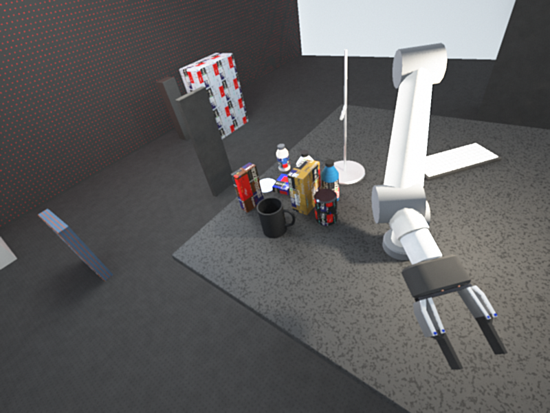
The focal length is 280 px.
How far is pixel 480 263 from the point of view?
76.7cm

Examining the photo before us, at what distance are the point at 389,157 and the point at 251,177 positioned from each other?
20.93 inches

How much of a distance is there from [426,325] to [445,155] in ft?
2.907

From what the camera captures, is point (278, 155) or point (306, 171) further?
point (278, 155)

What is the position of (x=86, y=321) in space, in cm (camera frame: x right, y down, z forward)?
(-121.8, 74.1, 182.4)

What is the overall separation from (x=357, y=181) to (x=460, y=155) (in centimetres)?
41.2

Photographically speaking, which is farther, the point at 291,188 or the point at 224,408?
the point at 224,408

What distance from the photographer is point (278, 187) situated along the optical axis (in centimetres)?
111.2

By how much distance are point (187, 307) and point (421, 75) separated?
1.733m

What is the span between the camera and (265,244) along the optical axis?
941 millimetres

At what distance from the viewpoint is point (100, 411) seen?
1.416 m

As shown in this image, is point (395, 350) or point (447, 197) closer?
point (395, 350)

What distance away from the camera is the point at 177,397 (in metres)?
1.410

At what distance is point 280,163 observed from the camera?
1215 millimetres

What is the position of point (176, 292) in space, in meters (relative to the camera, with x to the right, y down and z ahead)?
(-0.658, 0.575, 1.877)

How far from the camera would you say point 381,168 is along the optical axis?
1.144 m

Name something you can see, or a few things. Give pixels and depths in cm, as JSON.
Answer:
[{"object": "bottle", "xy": [330, 177], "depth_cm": 96.0}, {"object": "coaster", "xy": [267, 185], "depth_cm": 117.3}, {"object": "can", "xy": [326, 206], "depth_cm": 89.5}]

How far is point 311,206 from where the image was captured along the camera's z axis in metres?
1.014
